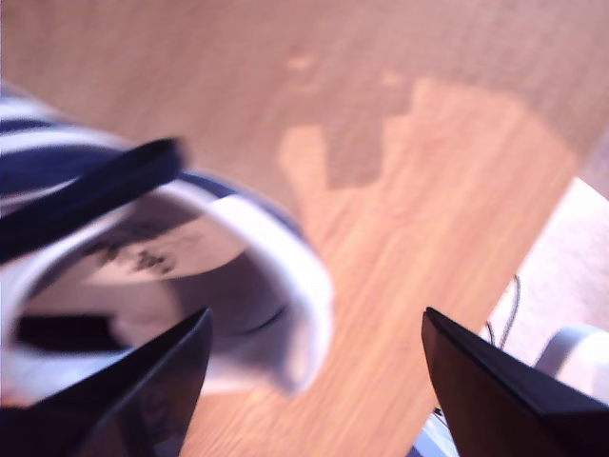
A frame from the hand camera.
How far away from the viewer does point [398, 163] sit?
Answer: 9.4 inches
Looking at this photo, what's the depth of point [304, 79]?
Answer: 8.7 inches
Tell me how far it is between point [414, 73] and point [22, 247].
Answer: 7.8 inches
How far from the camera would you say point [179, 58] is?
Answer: 8.2 inches
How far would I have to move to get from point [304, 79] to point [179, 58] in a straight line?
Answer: 2.4 inches
